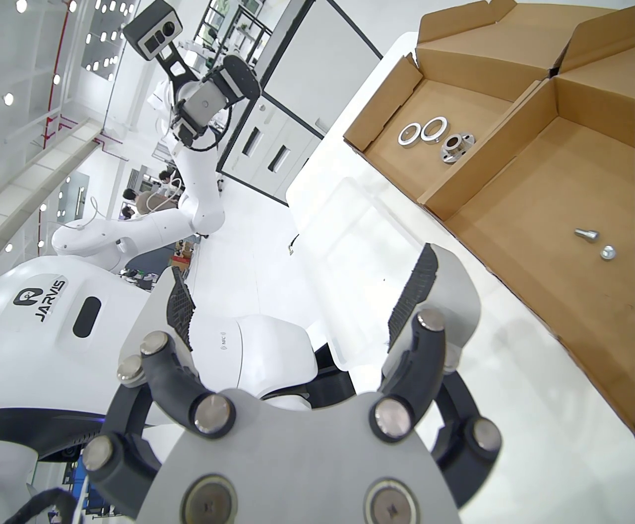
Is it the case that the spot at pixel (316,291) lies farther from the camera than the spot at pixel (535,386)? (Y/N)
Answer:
Y
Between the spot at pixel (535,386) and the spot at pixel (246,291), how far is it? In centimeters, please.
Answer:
268.1 centimetres
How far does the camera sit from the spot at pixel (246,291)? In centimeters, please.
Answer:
273.9 centimetres
